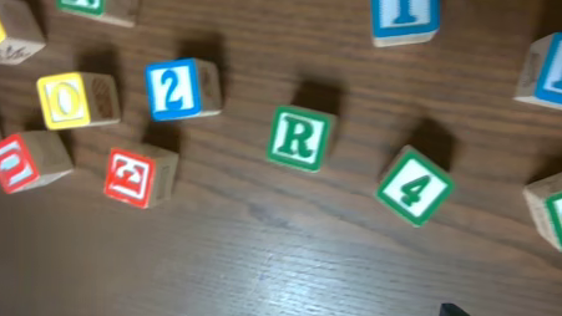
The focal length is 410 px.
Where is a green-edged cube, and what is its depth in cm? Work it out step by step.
Position in the image: (416, 187)
Edges: (389, 168), (439, 206)
Apparent span = √((439 - 389)² + (206 - 168)²) = 63 px
Physical span ≈ 3.2 cm
Distance = focal length · physical span / apparent span = 410 · 3.2 / 63 = 20.8 cm
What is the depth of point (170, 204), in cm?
26.8
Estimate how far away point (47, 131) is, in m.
0.264
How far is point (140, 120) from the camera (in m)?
0.259
